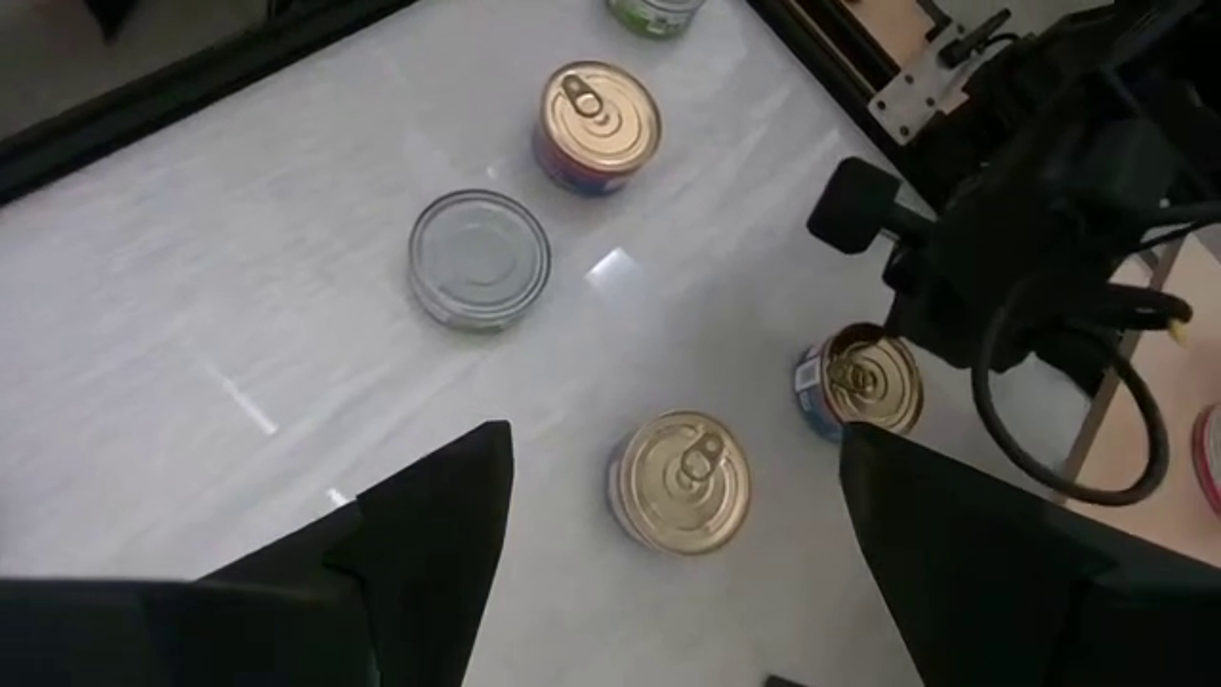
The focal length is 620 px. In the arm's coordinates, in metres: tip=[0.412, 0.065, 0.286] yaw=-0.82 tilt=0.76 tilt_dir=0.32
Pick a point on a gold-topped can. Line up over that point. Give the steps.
Gold-topped can: pixel (600, 117)
Spot straight below the gripper: (456, 530)
Gap right in the image ≈ 0.067 m
Gap up in the image ≈ 0.271 m
Image right, in the arm's axes = (cos(yaw), sin(yaw)) = (cos(-0.82), sin(-0.82)) = (0.682, -0.731)
Image up, in the arm's axes = (-sin(yaw), cos(yaw)) = (0.731, 0.682)
Move = gap right × image right + gap up × image up = 0.067 × (0.682, -0.731) + 0.271 × (0.731, 0.682) = (0.244, 0.136) m
Target = tip + move = (0.412, 0.065) + (0.244, 0.136) = (0.656, 0.201) m
Distance to move = √(0.244² + 0.136²) = 0.279 m
Lined up before the move (within 0.02 m)? 0.279 ≥ 0.02, so no
